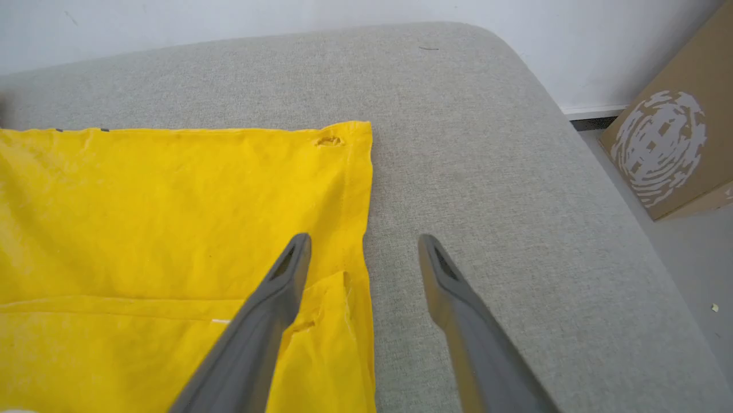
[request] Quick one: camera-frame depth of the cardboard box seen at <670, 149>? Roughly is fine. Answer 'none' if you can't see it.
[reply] ~527 millimetres
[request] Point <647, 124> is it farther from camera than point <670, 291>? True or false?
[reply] True
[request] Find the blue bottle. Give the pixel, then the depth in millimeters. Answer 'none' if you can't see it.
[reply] none
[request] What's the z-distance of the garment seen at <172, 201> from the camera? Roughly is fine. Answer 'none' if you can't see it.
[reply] ~185 millimetres
